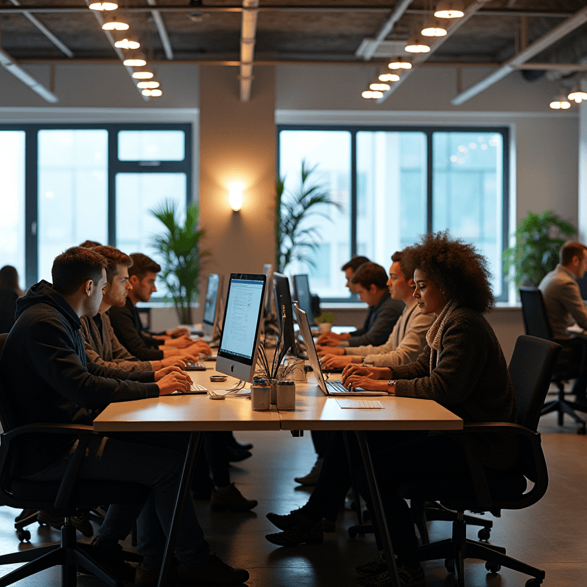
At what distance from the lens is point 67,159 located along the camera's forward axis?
9.89 metres

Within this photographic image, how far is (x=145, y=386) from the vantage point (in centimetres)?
300

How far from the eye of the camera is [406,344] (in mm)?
3842

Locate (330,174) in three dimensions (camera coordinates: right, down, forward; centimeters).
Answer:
(49, -159, 1008)

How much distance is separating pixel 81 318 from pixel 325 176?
6960 mm

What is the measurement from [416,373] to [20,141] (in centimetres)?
808

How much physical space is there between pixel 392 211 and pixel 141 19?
4.11 meters

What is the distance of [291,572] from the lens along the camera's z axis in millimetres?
3153

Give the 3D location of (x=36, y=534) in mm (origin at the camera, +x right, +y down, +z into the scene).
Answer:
(-1247, 1167, 3650)

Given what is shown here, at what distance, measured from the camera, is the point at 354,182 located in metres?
10.1

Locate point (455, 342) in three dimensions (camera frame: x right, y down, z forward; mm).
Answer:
(600, 183, 2819)

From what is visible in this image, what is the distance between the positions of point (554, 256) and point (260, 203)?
3.62 meters

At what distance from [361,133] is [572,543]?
24.3 feet

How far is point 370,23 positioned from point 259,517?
20.1ft

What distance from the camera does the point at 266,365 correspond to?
3.01 m

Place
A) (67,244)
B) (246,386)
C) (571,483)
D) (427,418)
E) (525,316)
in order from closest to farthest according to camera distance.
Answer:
1. (427,418)
2. (246,386)
3. (571,483)
4. (525,316)
5. (67,244)

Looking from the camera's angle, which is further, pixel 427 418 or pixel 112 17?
pixel 112 17

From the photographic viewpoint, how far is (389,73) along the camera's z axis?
6.86 metres

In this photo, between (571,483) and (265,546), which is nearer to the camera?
(265,546)

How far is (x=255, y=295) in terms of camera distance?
3.18m

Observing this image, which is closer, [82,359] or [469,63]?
[82,359]

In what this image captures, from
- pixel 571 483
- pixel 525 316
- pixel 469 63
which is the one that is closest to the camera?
pixel 571 483

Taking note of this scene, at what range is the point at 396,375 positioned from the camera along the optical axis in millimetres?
3353
